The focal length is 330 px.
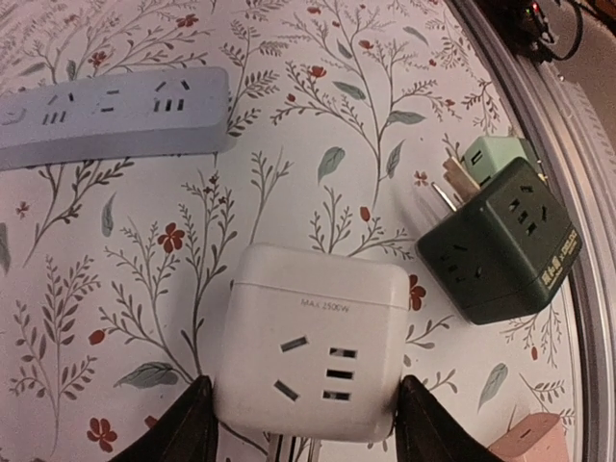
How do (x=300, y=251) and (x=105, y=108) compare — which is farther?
(x=105, y=108)

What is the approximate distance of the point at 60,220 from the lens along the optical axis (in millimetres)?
146

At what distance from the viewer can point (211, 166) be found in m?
0.170

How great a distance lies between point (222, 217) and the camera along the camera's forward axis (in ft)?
0.527

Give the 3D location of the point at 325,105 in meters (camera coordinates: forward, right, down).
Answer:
(0.196, 0.013, -0.075)

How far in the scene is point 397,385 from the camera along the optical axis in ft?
0.291

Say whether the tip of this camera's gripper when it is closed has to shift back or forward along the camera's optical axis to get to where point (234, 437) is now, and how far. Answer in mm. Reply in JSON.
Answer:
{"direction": "forward", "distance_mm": 31}

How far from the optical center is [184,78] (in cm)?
15.6

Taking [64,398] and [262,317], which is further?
[64,398]

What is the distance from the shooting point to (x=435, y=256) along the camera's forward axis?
0.500ft

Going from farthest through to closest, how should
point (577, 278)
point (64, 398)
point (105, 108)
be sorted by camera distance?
point (577, 278) > point (105, 108) > point (64, 398)

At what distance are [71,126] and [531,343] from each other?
0.288 meters

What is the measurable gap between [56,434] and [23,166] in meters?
0.158

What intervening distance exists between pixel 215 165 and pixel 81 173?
81 mm

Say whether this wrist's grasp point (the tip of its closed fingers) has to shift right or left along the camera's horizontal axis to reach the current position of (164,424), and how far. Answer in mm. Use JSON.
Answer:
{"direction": "left", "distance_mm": 34}

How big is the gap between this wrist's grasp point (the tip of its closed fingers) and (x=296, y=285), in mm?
36

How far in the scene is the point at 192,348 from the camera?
5.36 inches

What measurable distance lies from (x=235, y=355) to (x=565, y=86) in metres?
0.407

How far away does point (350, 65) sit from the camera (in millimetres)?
214

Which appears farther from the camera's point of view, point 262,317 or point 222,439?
point 222,439

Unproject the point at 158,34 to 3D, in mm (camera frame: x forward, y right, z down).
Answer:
(205, -112, -147)

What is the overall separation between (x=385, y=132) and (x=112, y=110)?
6.26 inches

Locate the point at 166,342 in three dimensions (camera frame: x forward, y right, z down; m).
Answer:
(0.135, -0.063, 0.053)

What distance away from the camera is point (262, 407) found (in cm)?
8.2

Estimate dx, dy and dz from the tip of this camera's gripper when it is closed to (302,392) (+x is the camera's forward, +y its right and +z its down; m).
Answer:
(-0.009, -0.001, -0.006)

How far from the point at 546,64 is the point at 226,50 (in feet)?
1.112

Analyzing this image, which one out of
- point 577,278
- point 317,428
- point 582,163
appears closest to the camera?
point 317,428
